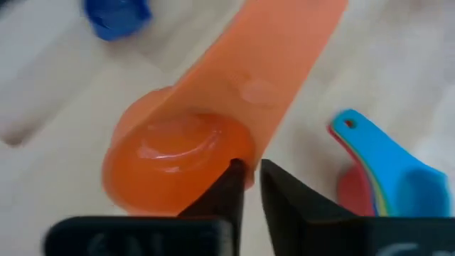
To point right at the orange measuring cup, I need to shift 2.4cm to the left and 2.0cm up.
Counting only the direction the gripper points, the orange measuring cup is ahead of the jaw tips by 0.9cm.
